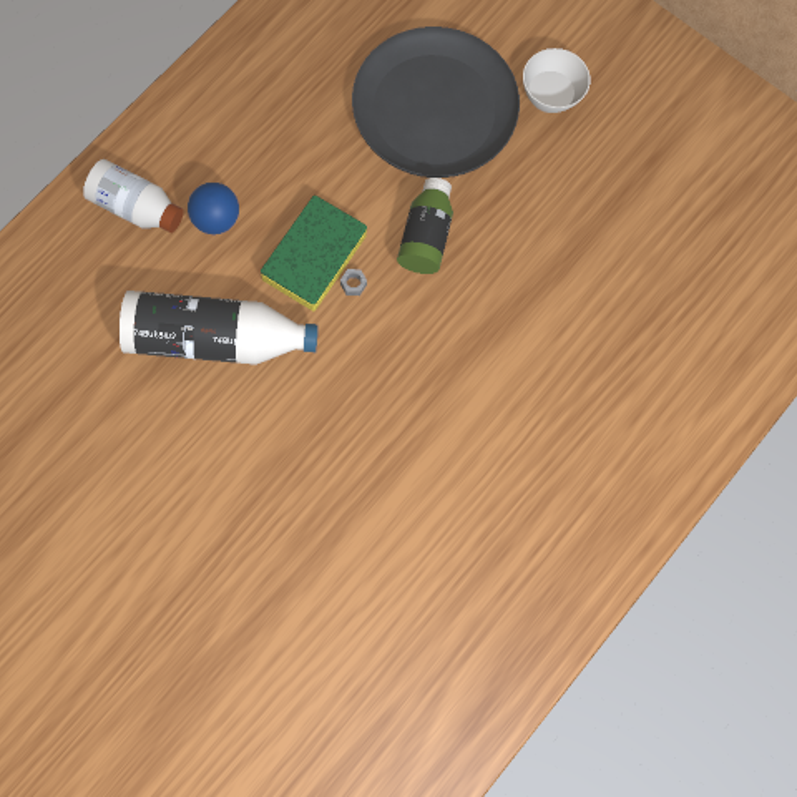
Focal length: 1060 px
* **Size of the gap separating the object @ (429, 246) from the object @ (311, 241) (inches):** 1.6
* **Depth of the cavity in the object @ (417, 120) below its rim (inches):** 0.8
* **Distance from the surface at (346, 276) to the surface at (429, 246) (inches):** 3.8
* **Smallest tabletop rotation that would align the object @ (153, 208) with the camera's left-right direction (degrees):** 28
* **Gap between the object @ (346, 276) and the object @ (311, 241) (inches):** 0.2
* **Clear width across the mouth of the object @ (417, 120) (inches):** 7.4
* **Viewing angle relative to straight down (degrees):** 16
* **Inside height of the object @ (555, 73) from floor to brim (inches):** 1.1
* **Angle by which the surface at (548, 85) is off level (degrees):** 0
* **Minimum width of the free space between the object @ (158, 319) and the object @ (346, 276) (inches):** 2.3
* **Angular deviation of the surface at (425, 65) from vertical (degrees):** 90
